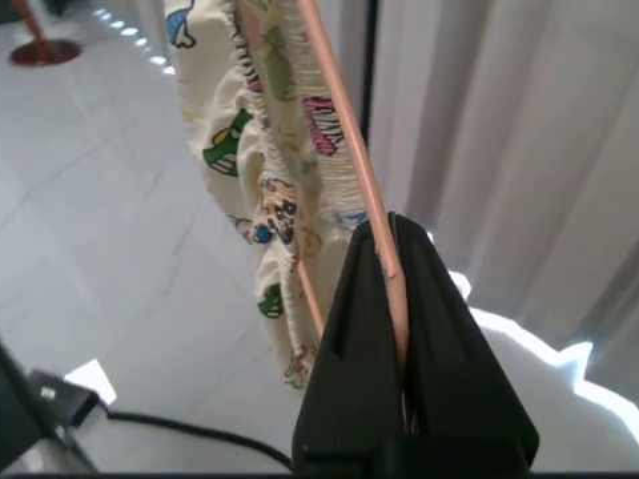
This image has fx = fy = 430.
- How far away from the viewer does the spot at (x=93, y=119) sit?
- Around 7.1 feet.
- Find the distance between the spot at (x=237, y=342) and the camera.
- Around 4.3 feet.
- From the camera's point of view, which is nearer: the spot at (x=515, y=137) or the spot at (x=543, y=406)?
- The spot at (x=515, y=137).
